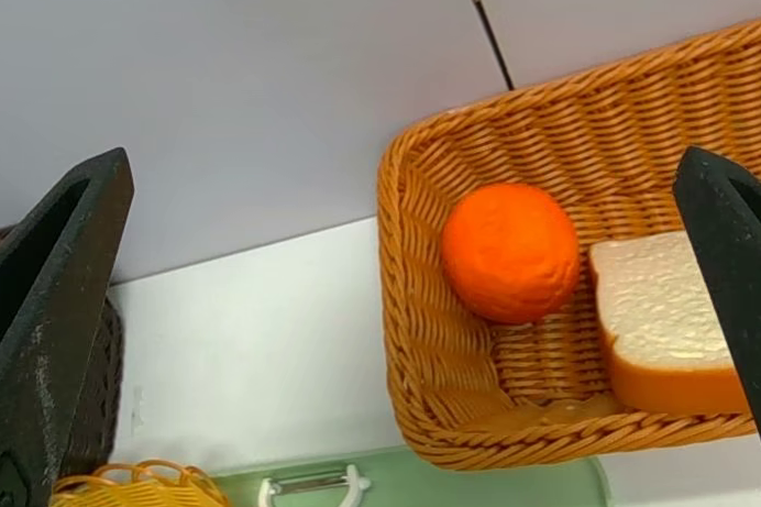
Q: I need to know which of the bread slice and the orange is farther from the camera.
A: The orange
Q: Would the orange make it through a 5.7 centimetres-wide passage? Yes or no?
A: No
